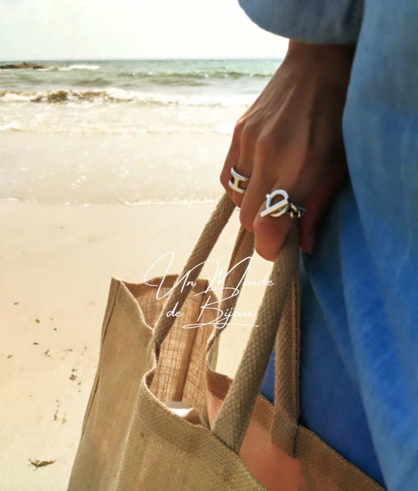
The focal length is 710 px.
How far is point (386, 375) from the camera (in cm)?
33.1
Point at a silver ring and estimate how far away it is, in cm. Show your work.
Location: (281, 206)
Edges: (266, 202), (305, 211)
Size in the image = √((305 - 266)² + (211 - 202)²) = 40 px
True size ≈ 2.4 cm
Depth = focal length × true size / size in the image = 710 × 2.4 / 40 = 42.6 cm
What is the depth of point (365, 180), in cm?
35.0
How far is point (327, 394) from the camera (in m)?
0.436
